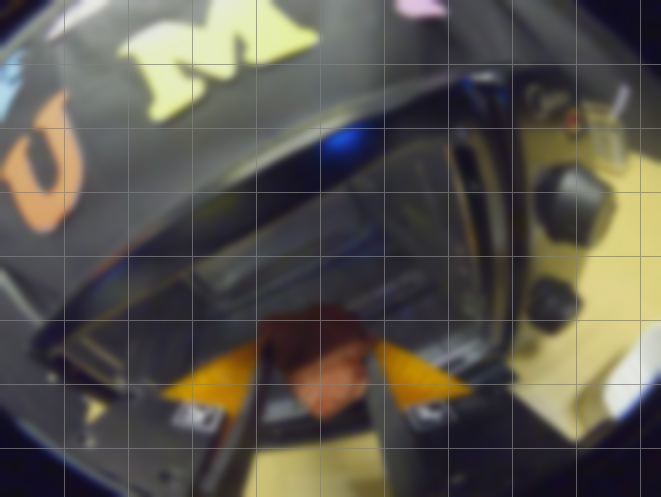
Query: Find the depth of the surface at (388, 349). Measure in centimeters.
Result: Close to 13.1 cm.
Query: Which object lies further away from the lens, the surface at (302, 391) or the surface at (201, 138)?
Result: The surface at (201, 138), I'd say.
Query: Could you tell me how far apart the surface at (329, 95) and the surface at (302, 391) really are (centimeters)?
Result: Approximately 46.0 cm.
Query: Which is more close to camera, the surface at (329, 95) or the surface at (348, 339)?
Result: It's the surface at (348, 339).
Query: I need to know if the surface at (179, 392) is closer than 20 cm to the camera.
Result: yep
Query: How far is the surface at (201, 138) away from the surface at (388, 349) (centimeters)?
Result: That's roughly 43.1 cm.
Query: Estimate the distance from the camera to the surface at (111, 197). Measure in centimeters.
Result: Depth: 35.5 cm.
